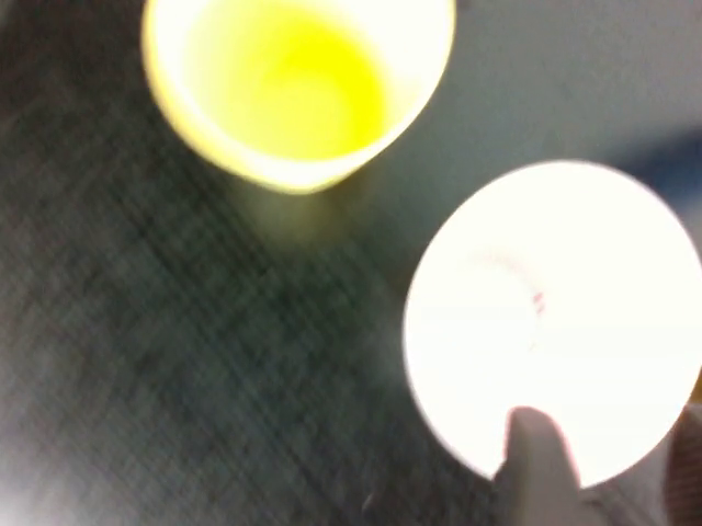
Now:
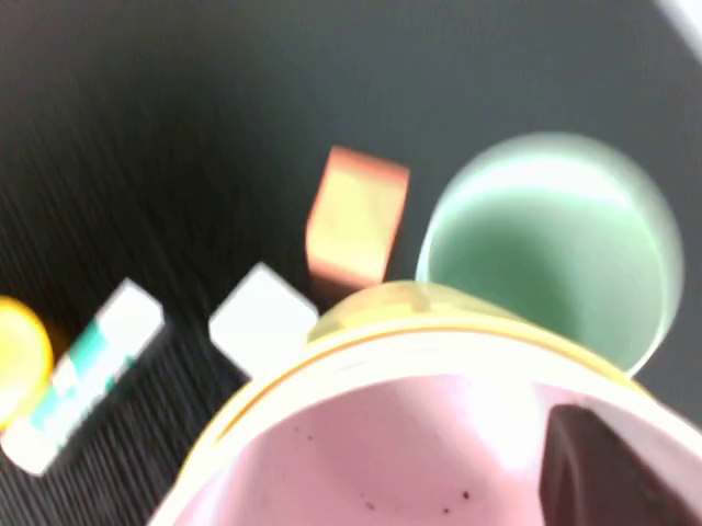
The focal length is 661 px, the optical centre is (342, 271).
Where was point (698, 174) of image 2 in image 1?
out of view
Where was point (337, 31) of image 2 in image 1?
out of view
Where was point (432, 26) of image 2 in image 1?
out of view
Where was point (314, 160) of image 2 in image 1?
out of view
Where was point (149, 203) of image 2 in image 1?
out of view
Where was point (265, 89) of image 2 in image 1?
out of view
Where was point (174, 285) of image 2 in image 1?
out of view
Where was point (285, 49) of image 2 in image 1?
out of view
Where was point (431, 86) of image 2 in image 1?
out of view
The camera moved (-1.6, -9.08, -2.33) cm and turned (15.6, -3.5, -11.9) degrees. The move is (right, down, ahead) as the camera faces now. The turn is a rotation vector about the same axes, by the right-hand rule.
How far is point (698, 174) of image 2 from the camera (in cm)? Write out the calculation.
Same point in image 1: out of view, so can't triangulate
Estimated depth ≈ 33.7 cm
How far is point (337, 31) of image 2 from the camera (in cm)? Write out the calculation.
Same point in image 1: out of view, so can't triangulate
Estimated depth ≈ 35.6 cm
